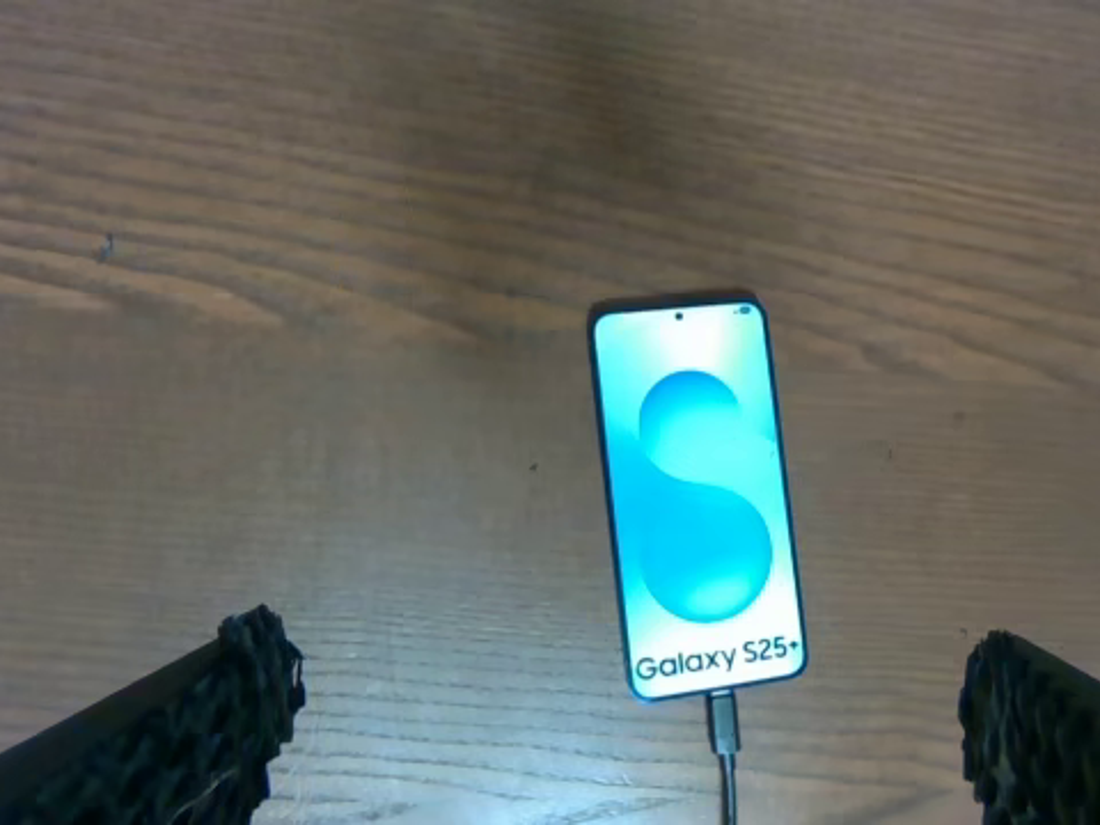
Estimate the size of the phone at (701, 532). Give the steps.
Physical size: about 16.1 cm
Edges: (674, 295), (720, 689)
Size in pixels = sqrt((720 - 674)^2 + (689 - 295)^2) = 397 px
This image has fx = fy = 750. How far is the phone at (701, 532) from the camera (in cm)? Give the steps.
Distance = focal length * physical size / size in pixels = 750 * 16.1 / 397 = 30.4 cm
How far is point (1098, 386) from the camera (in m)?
0.35
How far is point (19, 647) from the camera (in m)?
0.27
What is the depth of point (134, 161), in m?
0.28
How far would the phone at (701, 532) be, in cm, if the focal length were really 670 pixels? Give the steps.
Distance = focal length * physical size / size in pixels = 670 * 16.1 / 397 = 27.2 cm
